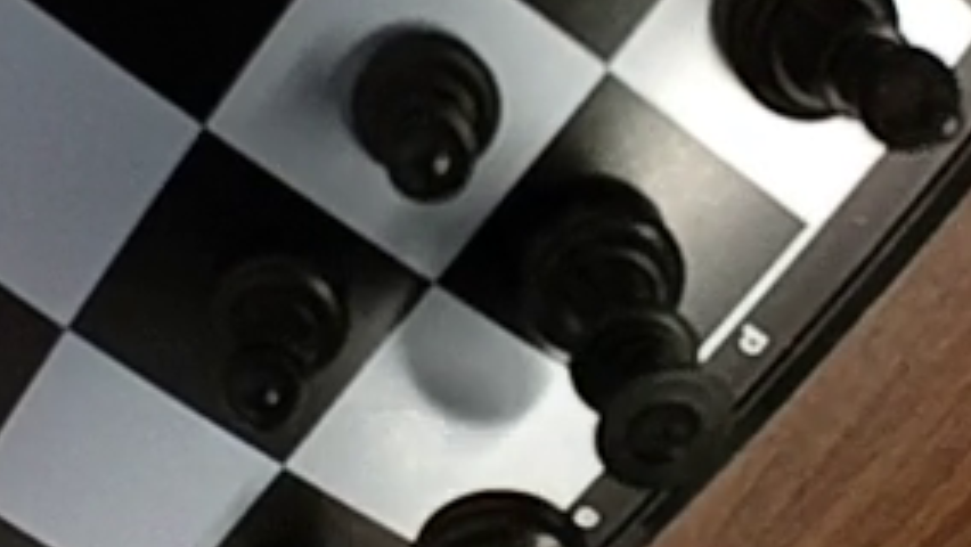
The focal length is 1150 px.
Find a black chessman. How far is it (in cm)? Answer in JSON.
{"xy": [808, 35], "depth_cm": 11.3}
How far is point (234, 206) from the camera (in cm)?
12.6
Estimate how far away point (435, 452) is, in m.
0.137
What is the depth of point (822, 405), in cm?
15.9
